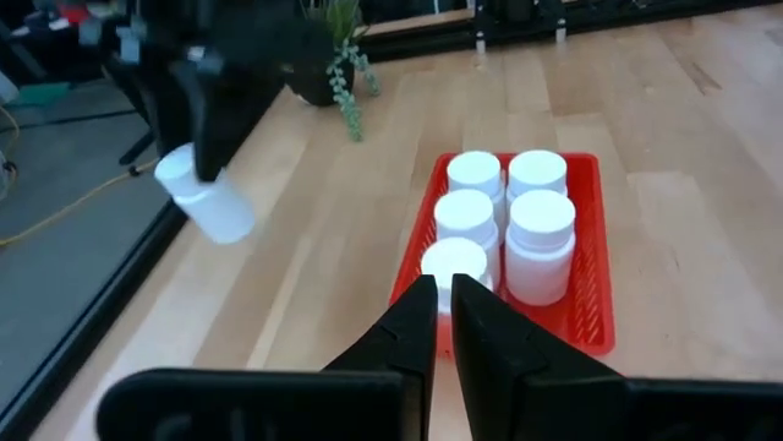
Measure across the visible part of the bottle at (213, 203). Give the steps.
Physical size: about 7.9 cm
Edge pixels: (167, 155), (244, 235)
Size in the image = sqrt((244 - 167)^2 + (235 - 155)^2) = 111 px
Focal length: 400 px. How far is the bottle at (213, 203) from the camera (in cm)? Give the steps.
Depth = focal length * physical size / size in the image = 400 * 7.9 / 111 = 28.5 cm
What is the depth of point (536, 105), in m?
0.437
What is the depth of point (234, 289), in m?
0.340
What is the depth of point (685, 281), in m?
0.259
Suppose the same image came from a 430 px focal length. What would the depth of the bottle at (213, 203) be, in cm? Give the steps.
Depth = focal length * physical size / size in the image = 430 * 7.9 / 111 = 30.6 cm
